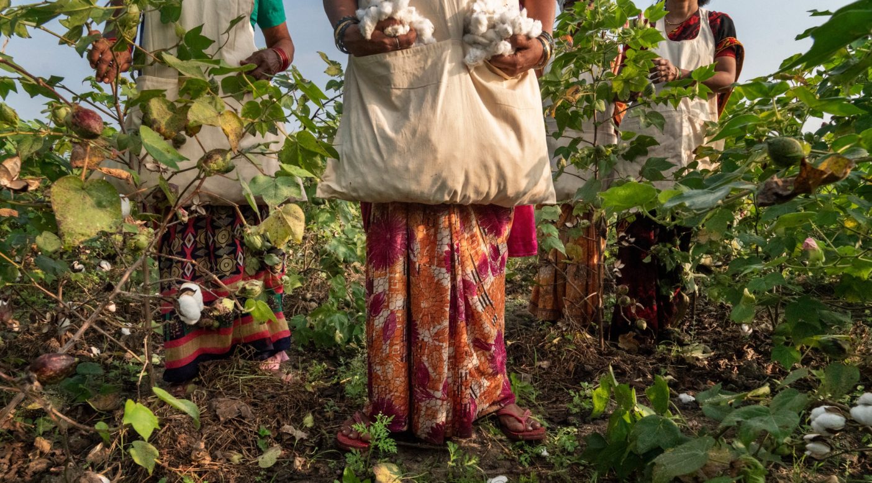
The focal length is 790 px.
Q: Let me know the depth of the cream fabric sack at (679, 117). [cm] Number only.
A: 259
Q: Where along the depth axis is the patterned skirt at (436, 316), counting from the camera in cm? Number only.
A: 194
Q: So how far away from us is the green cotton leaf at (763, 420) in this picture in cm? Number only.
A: 146
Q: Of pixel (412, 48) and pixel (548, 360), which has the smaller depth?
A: pixel (412, 48)
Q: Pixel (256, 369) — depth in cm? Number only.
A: 240
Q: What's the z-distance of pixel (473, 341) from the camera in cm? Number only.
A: 203
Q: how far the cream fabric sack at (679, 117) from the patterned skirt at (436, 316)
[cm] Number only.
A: 119
